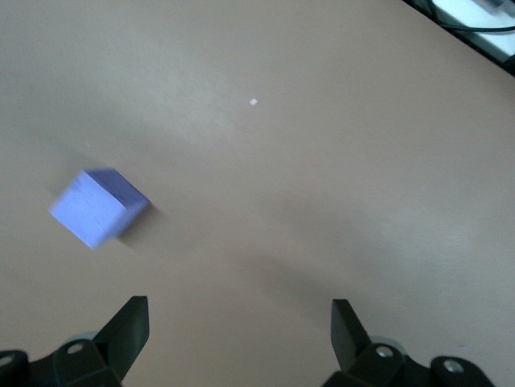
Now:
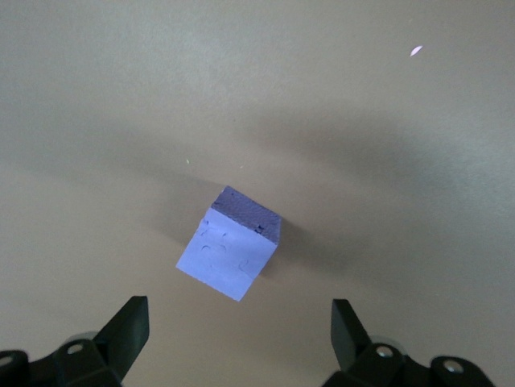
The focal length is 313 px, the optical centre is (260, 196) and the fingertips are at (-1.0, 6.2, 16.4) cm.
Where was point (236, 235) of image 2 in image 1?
[99, 195]
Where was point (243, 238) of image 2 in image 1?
[103, 199]
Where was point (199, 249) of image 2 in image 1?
[69, 201]
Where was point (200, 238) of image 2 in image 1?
[72, 193]
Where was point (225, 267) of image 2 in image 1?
[85, 218]
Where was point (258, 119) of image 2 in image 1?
[144, 128]
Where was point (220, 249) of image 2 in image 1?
[85, 204]
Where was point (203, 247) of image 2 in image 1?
[73, 199]
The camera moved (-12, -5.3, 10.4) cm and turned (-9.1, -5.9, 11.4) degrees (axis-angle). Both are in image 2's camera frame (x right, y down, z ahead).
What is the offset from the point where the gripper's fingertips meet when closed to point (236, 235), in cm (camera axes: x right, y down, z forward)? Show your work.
Same point in image 1: (99, 195)
Lens distortion: small
Without the rotation = (99, 195) rotated by (9.1, 5.9, -11.4) degrees = (135, 174)
Parallax in x = 135 − 236 = -101 px
Pixels from centre = 135 − 260 = -125 px
Depth = (focal length × move right − pixels from centre × move ahead) ÷ parallax = (313 × (-12) − (-125) × 10.4) ÷ (-101) = (-3756 − (-1300)) ÷ (-101) = -2456 ÷ (-101) = 24.3 cm
Right of the camera = (x − centre x) × depth ÷ focal length = (236 − 260) × 24.3 ÷ 313 = -1.9 cm
Down from the camera = (y − centre y) × depth ÷ focal length = (235 − 196) × 24.3 ÷ 313 = 3.0 cm
Offset = (right, down, depth) − fingertips = (-1.9, 3.0, 24.3) − (-1.0, 6.2, 16.4) = (-0.9, -3.2, 7.9) cm
Between the fingers? no
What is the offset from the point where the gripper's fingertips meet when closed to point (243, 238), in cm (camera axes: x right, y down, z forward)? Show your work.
Same point in image 1: (103, 199)
Lens distortion: small
Without the rotation = (103, 199) rotated by (9.1, 5.9, -11.4) degrees = (140, 177)
Parallax in x = 140 − 243 = -103 px
Pixels from centre = 140 − 260 = -120 px
Depth = (focal length × move right − pixels from centre × move ahead) ÷ parallax = (313 × (-12) − (-120) × 10.4) ÷ (-103) = (-3756 − (-1248)) ÷ (-103) = -2508 ÷ (-103) = 24.3 cm
Right of the camera = (x − centre x) × depth ÷ focal length = (243 − 260) × 24.3 ÷ 313 = -1.3 cm
Down from the camera = (y − centre y) × depth ÷ focal length = (238 − 196) × 24.3 ÷ 313 = 3.3 cm
Offset = (right, down, depth) − fingertips = (-1.3, 3.3, 24.3) − (-1.0, 6.2, 16.4) = (-0.3, -2.9, 7.9) cm
Between the fingers? no
